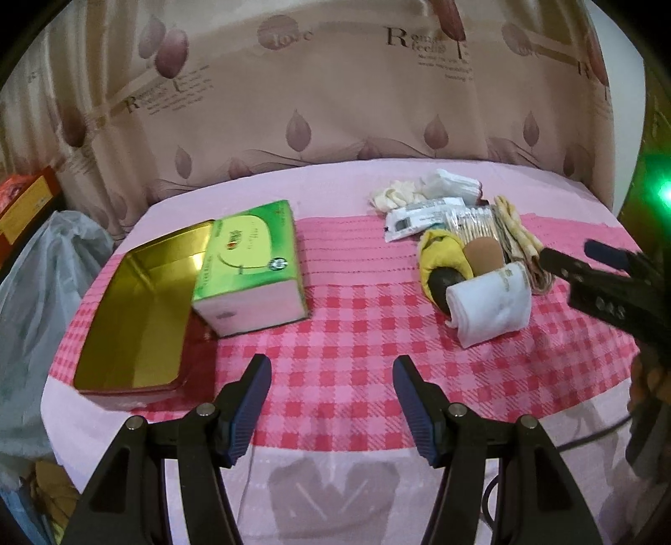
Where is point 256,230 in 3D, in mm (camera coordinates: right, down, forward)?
(-74, -58, 242)

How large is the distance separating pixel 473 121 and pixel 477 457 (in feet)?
1.837

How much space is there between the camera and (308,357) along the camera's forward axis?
0.214m

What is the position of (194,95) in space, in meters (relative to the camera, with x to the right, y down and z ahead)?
(-0.283, -0.402, 0.363)

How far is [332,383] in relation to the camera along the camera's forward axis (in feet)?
0.643

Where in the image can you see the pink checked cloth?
[344, 327]

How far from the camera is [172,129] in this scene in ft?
1.369

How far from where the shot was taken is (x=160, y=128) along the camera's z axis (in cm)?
40.7

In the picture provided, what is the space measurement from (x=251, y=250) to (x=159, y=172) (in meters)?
0.528

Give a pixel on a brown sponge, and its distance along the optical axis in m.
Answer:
(482, 251), 0.209 m

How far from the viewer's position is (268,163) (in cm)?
50.6

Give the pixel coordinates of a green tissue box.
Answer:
[251,268]

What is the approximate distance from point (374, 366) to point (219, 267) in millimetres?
158

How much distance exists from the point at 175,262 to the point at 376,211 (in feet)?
1.024

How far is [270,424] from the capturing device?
0.177 meters

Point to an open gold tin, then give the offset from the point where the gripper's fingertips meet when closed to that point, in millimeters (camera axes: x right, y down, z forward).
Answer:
(139, 310), offset (-269, -5, 156)

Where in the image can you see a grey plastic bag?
[37,285]

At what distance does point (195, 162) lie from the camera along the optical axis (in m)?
0.494

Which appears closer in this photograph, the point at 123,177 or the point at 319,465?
the point at 319,465

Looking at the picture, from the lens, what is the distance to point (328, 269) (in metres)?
0.282

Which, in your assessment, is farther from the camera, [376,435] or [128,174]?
[128,174]

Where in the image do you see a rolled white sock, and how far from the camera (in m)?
[488, 308], 0.176 m
